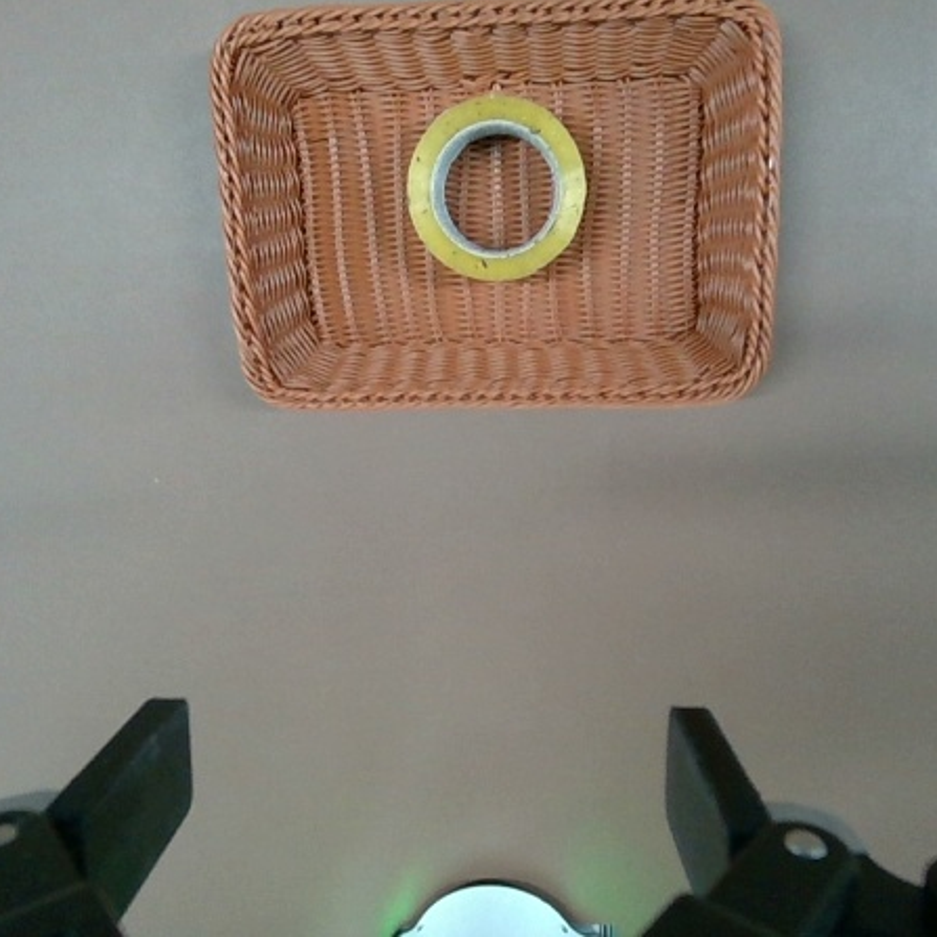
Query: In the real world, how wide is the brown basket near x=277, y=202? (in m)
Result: about 0.245 m
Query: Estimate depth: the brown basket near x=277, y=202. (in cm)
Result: about 54.9 cm
